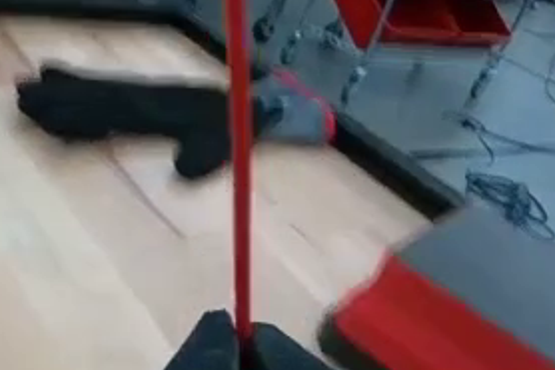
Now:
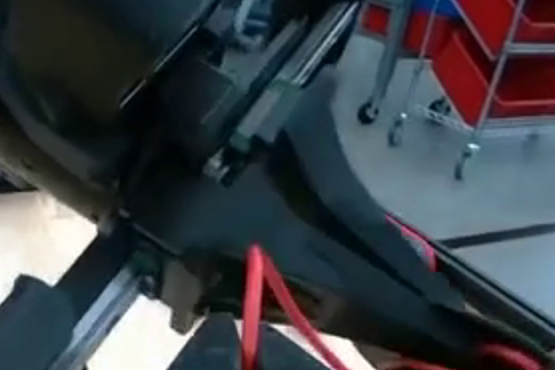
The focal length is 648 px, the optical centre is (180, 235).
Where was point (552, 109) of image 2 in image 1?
[436, 40]
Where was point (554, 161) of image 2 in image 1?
[432, 94]
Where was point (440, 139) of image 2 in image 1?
[330, 62]
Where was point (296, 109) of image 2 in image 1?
moved
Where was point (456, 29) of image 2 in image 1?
out of view
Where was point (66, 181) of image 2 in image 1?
moved
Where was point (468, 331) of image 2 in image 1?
moved
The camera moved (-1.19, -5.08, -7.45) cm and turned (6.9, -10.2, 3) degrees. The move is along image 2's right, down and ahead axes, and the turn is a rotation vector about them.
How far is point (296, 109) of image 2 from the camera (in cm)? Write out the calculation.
In image 1: it moved, so can't triangulate
Depth by eye ~ 17.2 cm
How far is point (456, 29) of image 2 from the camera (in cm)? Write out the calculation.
In image 1: out of view, so can't triangulate
Depth by eye ~ 297.6 cm
